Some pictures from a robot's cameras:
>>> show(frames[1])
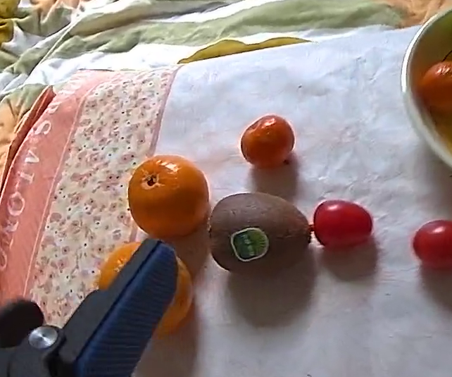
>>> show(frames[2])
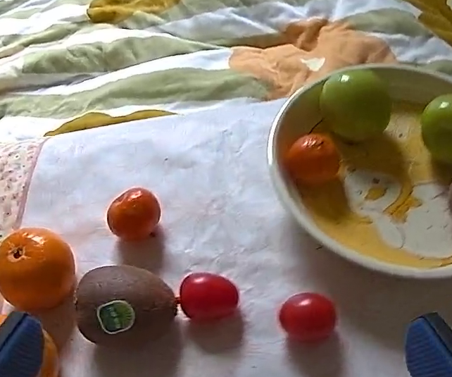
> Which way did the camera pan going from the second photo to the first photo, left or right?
left
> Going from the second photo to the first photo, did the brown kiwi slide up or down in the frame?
up
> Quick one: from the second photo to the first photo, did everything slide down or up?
up
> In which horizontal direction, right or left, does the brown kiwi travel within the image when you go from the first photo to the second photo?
left
